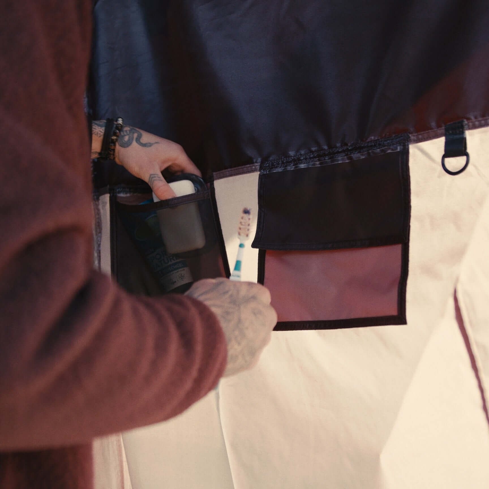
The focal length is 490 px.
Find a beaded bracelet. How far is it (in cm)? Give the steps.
Pixel: (115, 138)
Edges: (110, 158), (120, 117)
Span in pixels = √((120 - 110)² + (158 - 117)²) = 42 px
Real span ≈ 5.8 cm
Depth = focal length × real span / span in pixels = 490 × 5.8 / 42 = 67.7 cm
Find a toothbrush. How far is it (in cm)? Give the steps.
Pixel: (242, 239)
Edges: (235, 280), (247, 207)
Span in pixels = √((247 - 235)² + (280 - 207)²) = 74 px
Real span ≈ 9.2 cm
Depth = focal length × real span / span in pixels = 490 × 9.2 / 74 = 60.9 cm
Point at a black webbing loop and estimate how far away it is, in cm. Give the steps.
Pixel: (455, 145)
Edges: (454, 174), (457, 120)
Span in pixels = √((457 - 454)² + (174 - 120)²) = 54 px
Real span ≈ 5.8 cm
Depth = focal length × real span / span in pixels = 490 × 5.8 / 54 = 52.6 cm
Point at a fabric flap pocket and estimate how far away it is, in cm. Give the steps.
Pixel: (337, 236)
Edges: (322, 327), (350, 147)
Span in pixels = √((350 - 322)² + (327 - 147)²) = 182 px
Real span ≈ 21.8 cm
Depth = focal length × real span / span in pixels = 490 × 21.8 / 182 = 58.7 cm
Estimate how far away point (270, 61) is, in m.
0.620
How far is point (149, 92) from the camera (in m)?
0.738
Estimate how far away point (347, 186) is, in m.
0.577
